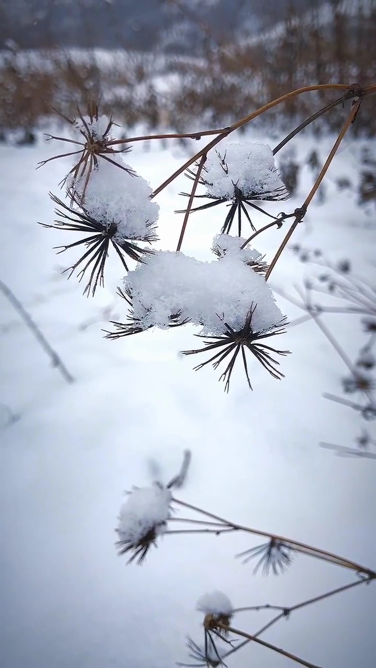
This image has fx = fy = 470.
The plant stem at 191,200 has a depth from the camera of 5.4 inches.
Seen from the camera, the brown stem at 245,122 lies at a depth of 4.9 inches.
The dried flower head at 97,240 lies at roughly 4.9 inches from the camera.
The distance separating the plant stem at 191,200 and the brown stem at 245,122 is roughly 1.0 inches.
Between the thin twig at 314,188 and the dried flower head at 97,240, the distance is 2.4 inches.
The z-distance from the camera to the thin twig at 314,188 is 4.9 inches.
